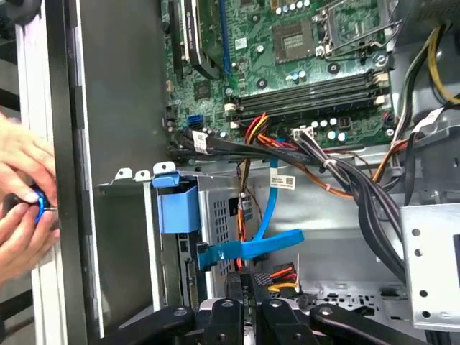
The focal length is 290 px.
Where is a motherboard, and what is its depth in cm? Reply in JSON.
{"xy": [304, 62], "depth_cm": 29.8}
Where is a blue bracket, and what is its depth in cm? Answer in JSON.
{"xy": [231, 251], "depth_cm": 14.8}
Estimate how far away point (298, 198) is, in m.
0.32
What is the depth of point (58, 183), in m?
0.20
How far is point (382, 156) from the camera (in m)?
0.28
